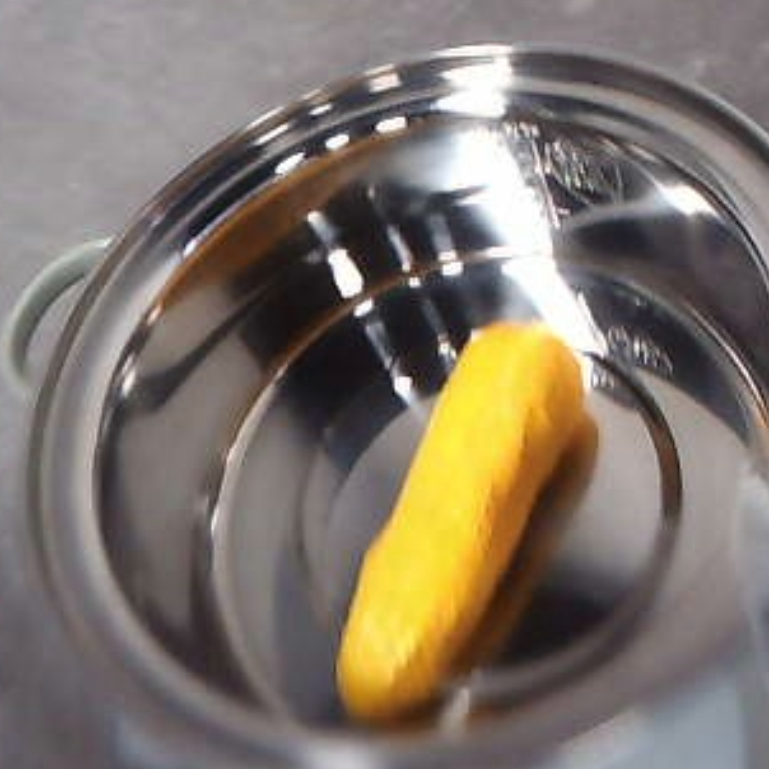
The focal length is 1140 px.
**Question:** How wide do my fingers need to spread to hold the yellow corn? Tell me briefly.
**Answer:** Best guess: 0.039 meters.

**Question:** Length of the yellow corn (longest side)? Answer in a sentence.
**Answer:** It's 0.131 meters long.

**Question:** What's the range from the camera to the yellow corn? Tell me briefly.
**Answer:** Estimated at 0.346 meters.

